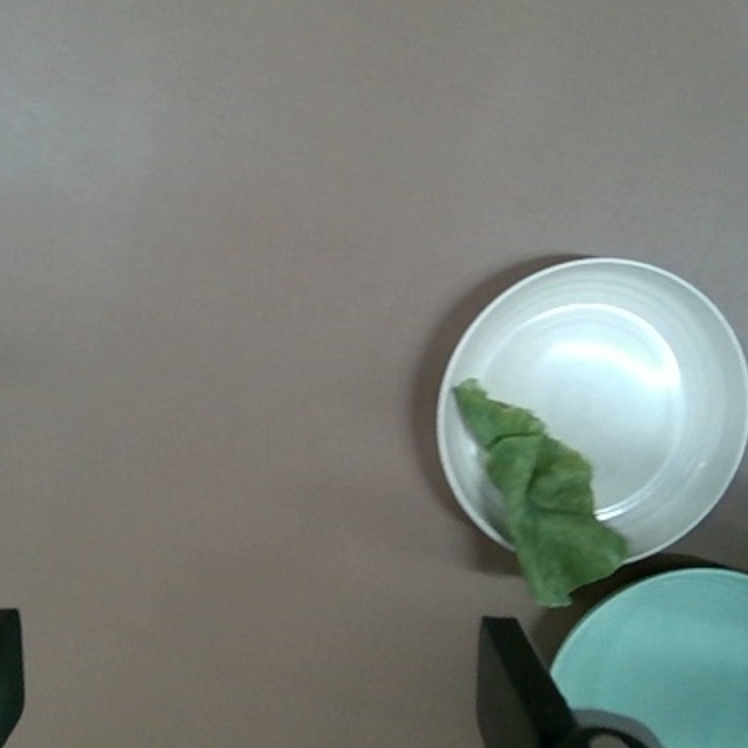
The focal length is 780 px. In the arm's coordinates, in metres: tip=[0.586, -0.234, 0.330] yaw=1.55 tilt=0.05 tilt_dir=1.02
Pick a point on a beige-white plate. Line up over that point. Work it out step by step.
Beige-white plate: pixel (635, 373)
Going straight down, the gripper lands at: (264, 400)
Gap right in the image ~ 0.239 m
Gap up in the image ~ 0.013 m
Image right, in the arm's axes = (cos(yaw), sin(yaw)) = (cos(1.55), sin(1.55)) = (0.021, 1.000)
Image up, in the arm's axes = (-sin(yaw), cos(yaw)) = (-1.000, 0.021)
Move = gap right * image right + gap up * image up = 0.239 * (0.021, 1.000) + 0.013 * (-1.000, 0.021) = (-0.008, 0.239) m
Goal = tip + move = (0.586, -0.234) + (-0.008, 0.239) = (0.578, 0.005) m
Distance to move = sqrt((-0.008)**2 + 0.239**2) = 0.239 m
Lined up before moving (within 0.02 m)? 0.239 >= 0.02, so no
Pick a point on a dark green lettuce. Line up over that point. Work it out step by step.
Dark green lettuce: pixel (545, 503)
Going straight down, the gripper lands at: (264, 400)
Gap right in the image ~ 0.175 m
Gap up in the image ~ -0.066 m
Image right, in the arm's axes = (cos(yaw), sin(yaw)) = (cos(1.55), sin(1.55)) = (0.021, 1.000)
Image up, in the arm's axes = (-sin(yaw), cos(yaw)) = (-1.000, 0.021)
Move = gap right * image right + gap up * image up = 0.175 * (0.021, 1.000) + (-0.066) * (-1.000, 0.021) = (0.070, 0.174) m
Goal = tip + move = (0.586, -0.234) + (0.070, 0.174) = (0.656, -0.060) m
Distance to move = sqrt(0.070**2 + 0.174**2) = 0.188 m
Lined up before moving (within 0.02 m)? 0.188 >= 0.02, so no
